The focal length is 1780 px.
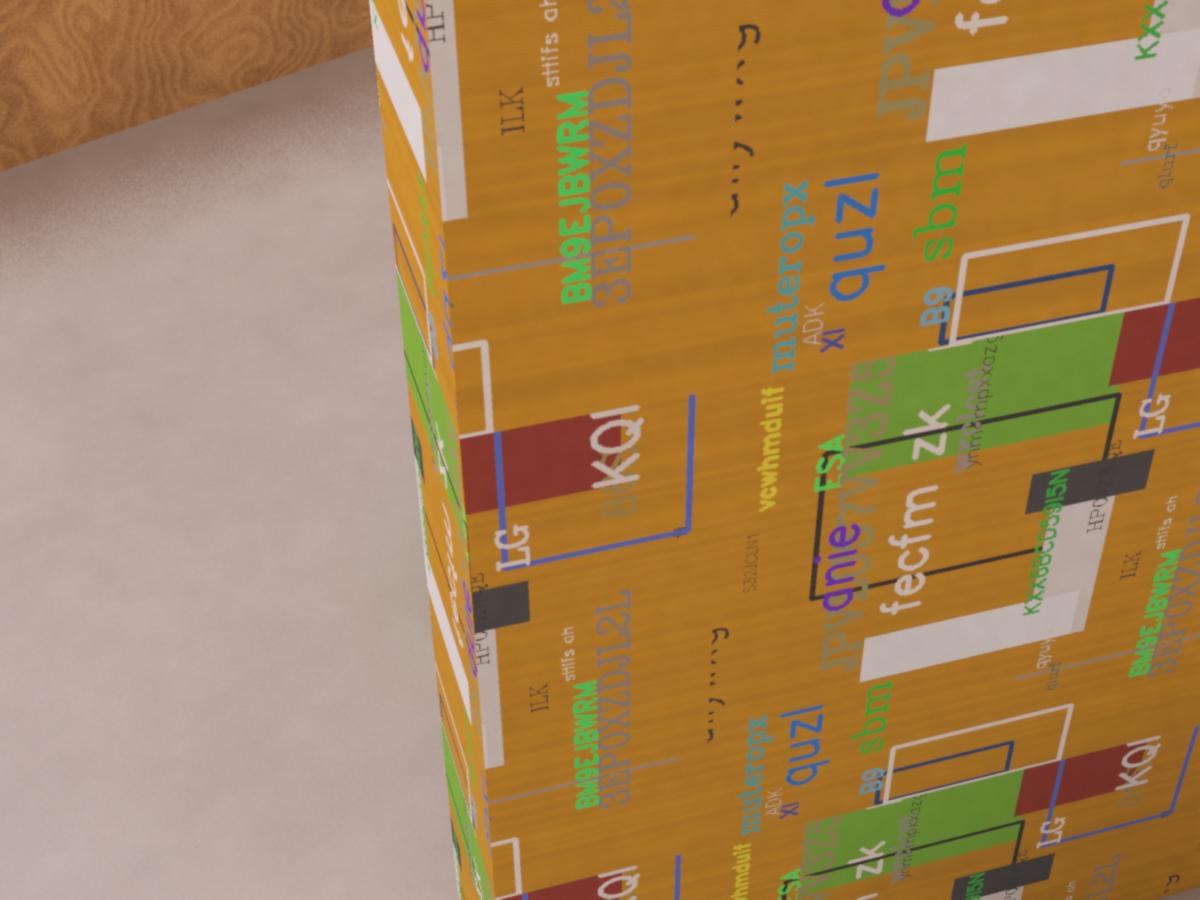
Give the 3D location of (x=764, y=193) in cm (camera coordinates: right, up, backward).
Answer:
(2.8, 4.3, -29.8)

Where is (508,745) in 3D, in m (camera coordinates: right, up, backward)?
(-0.019, -0.061, -0.366)

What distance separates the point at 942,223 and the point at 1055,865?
0.695 feet

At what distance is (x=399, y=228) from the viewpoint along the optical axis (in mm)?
337

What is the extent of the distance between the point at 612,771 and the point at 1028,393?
0.12 meters

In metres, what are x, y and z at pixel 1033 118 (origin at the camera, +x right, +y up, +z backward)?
(0.074, 0.057, -0.304)

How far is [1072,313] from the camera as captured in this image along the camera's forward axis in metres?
0.34

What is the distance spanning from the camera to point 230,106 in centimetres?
82.3

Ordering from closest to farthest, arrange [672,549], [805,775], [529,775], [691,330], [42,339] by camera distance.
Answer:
[691,330] < [672,549] < [529,775] < [805,775] < [42,339]

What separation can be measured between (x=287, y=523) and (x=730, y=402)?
1.009 ft

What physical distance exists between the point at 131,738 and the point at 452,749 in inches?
5.81

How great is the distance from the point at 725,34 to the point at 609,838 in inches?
7.58

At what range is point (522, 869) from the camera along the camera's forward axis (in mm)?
393

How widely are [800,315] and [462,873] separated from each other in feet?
0.69

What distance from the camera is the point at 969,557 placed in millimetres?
371

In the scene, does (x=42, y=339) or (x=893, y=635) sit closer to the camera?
(x=893, y=635)

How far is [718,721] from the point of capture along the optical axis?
381mm

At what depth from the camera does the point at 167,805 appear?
510mm

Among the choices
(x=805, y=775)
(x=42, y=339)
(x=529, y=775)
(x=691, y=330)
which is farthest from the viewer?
(x=42, y=339)

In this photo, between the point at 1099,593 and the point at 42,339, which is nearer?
the point at 1099,593

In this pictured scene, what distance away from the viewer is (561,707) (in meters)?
0.36

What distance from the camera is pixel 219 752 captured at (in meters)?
0.53
